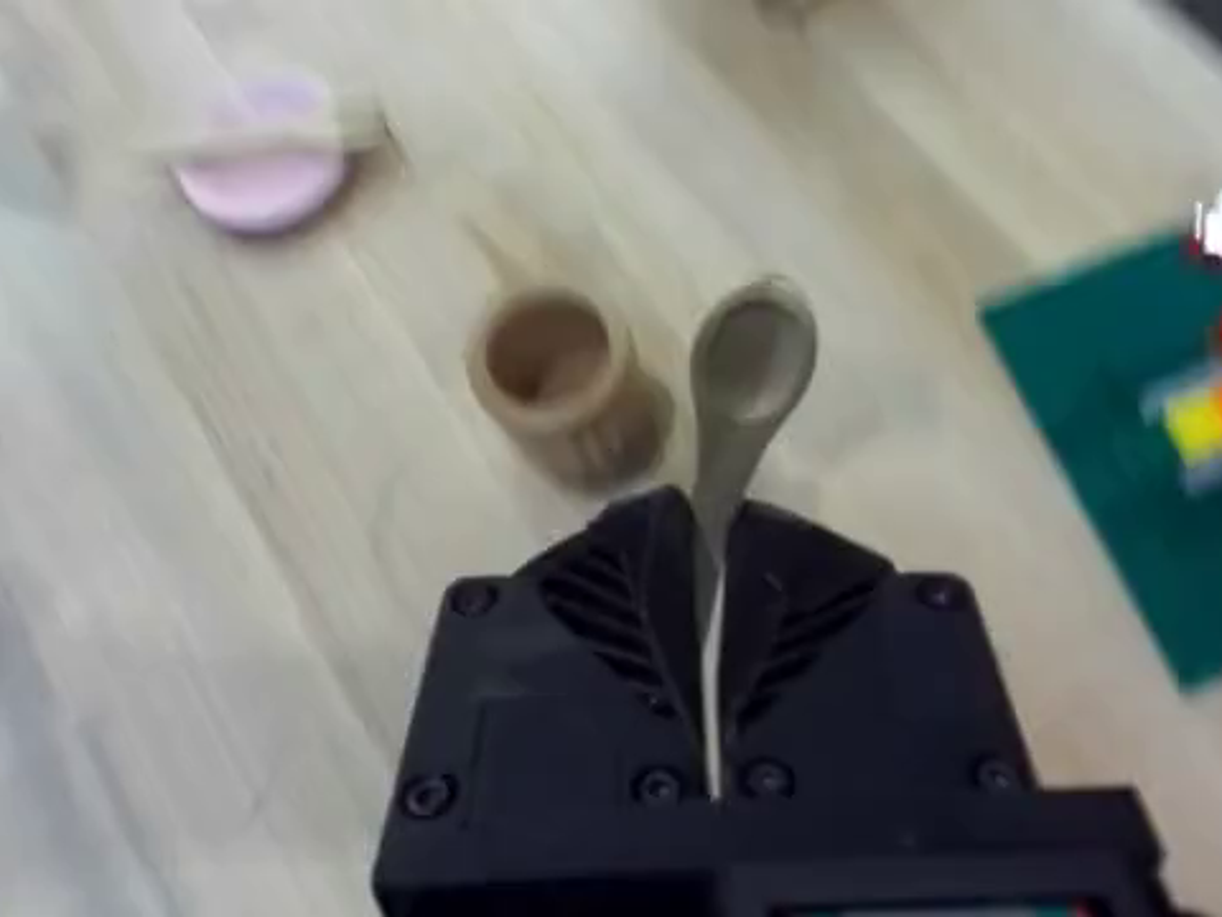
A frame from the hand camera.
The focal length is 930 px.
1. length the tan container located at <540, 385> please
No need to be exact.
86mm
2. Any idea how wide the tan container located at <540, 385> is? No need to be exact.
54mm
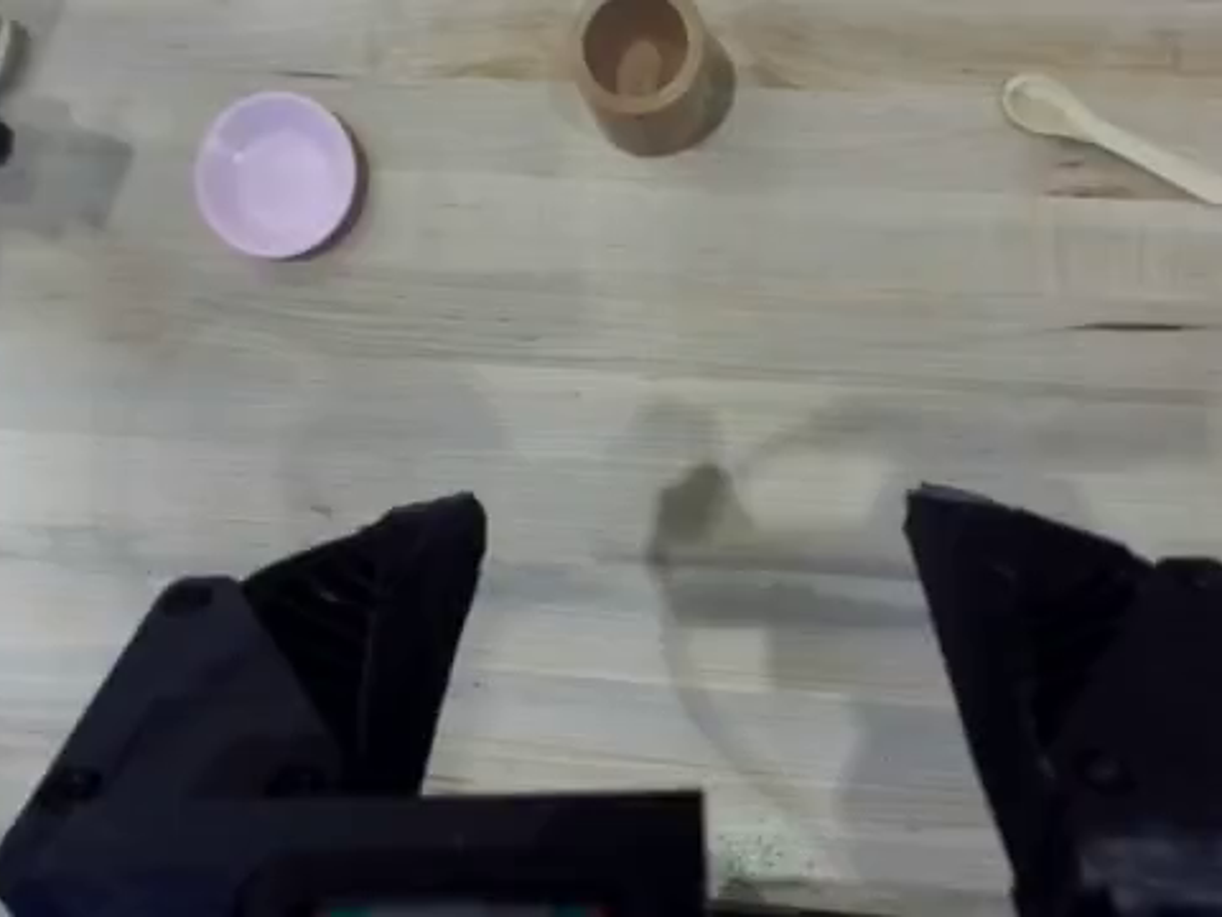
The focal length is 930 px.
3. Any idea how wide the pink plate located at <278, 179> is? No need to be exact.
78mm
